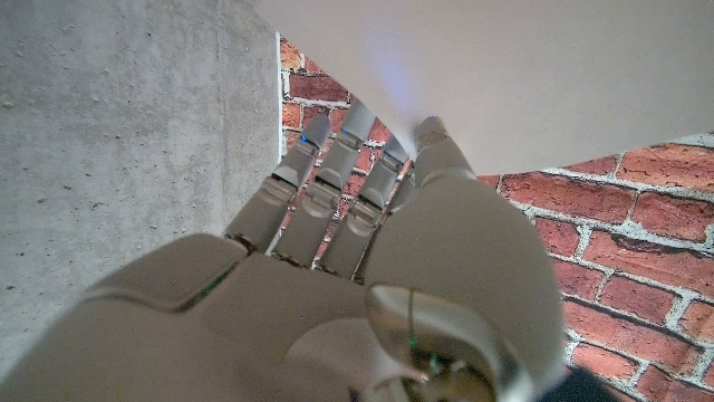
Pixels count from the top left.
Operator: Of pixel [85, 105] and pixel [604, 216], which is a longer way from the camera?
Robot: pixel [604, 216]
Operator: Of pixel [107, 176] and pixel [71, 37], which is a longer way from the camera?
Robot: pixel [107, 176]
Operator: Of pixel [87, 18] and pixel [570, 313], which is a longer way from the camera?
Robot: pixel [570, 313]
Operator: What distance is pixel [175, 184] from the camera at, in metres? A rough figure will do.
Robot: 0.49 meters
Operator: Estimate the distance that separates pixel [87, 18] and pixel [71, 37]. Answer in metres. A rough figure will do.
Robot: 0.03 meters
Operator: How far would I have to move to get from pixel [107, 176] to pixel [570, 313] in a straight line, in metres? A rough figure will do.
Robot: 0.84 meters
